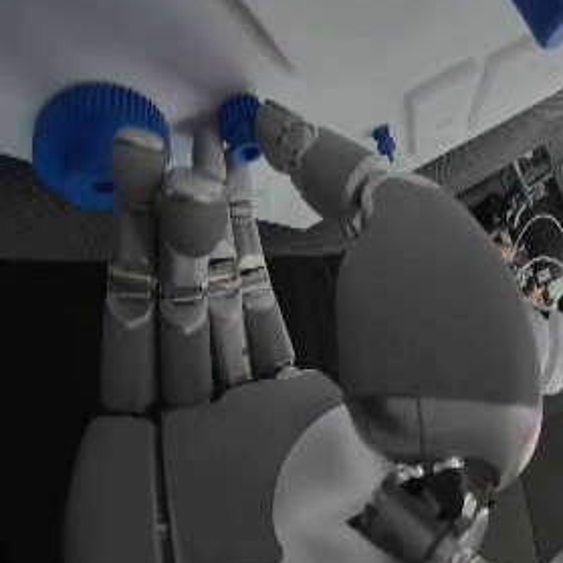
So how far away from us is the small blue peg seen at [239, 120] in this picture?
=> 10.7 cm
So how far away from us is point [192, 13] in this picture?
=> 6.6 cm
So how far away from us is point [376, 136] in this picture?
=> 17.5 cm
